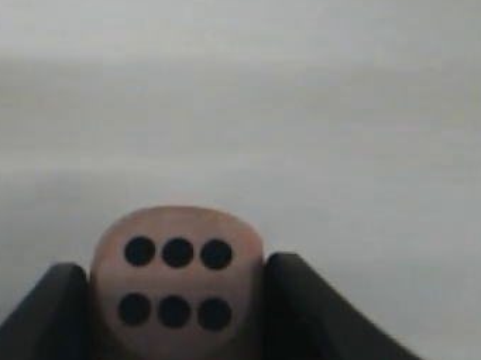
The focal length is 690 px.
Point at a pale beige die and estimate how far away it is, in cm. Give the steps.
Pixel: (174, 311)
Edge pixels: (91, 295), (259, 299)
Size in the image = sqrt((259 - 91)^2 + (299 - 295)^2) = 168 px
Real size: about 2.7 cm
Depth = focal length * real size / size in the image = 690 * 2.7 / 168 = 11.1 cm
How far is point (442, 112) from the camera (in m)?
0.224
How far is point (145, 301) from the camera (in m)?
0.112
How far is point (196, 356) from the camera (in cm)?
11.0
